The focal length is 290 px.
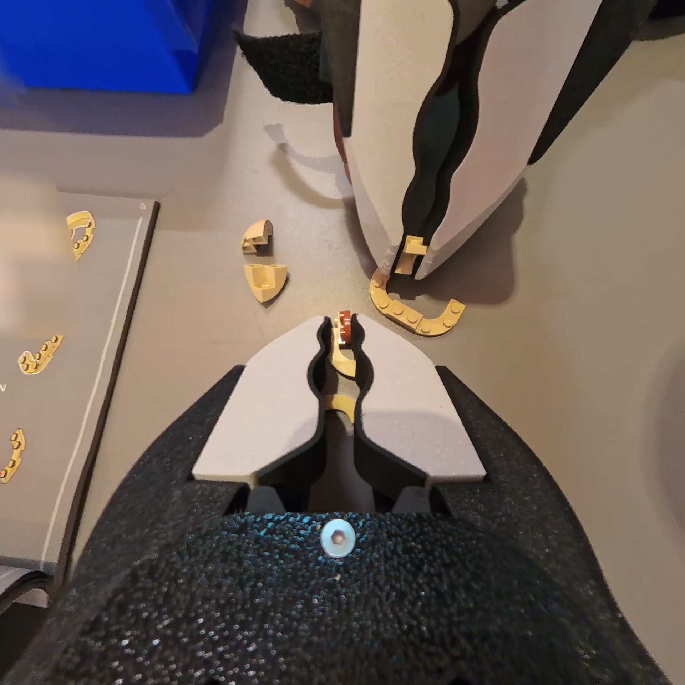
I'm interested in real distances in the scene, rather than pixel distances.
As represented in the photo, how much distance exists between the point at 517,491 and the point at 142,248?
190 mm

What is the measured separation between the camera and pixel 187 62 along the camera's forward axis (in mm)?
162

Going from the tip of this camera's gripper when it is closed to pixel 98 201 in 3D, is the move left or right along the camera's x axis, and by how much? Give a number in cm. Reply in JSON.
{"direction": "left", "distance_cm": 13.5}

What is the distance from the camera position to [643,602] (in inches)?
4.71

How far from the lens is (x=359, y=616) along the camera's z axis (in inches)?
1.61

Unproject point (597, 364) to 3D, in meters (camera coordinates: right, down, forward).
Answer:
(0.122, 0.011, 0.138)

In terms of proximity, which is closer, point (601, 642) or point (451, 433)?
point (601, 642)

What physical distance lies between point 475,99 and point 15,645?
277mm

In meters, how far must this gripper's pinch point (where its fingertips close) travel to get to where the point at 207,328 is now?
0.069

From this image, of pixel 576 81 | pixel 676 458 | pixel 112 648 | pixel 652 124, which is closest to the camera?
pixel 112 648

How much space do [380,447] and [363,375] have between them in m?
0.034

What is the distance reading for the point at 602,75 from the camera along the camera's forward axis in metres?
0.085

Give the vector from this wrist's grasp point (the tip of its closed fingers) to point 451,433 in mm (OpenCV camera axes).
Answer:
(28, 34, -71)

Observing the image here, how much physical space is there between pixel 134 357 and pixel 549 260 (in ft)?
0.719

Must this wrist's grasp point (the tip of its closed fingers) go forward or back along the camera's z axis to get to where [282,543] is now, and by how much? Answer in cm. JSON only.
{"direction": "back", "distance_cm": 9.5}

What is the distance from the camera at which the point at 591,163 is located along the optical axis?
0.157m

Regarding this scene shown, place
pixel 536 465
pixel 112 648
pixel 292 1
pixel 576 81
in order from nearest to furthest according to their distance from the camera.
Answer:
1. pixel 112 648
2. pixel 536 465
3. pixel 576 81
4. pixel 292 1

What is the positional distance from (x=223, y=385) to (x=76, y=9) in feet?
0.632

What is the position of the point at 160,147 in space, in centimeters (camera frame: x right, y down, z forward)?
(-10.7, -11.4, 16.8)

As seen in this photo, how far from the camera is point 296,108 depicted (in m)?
0.170

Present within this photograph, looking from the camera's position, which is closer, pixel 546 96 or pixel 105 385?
pixel 546 96

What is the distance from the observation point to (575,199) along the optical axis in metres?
0.154

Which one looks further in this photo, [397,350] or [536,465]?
[397,350]

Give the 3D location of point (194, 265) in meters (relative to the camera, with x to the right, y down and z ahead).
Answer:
(-0.080, -0.041, 0.155)

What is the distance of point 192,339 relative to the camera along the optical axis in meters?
0.147

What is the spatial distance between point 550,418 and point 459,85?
0.141 meters

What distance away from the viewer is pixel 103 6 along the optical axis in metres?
0.130
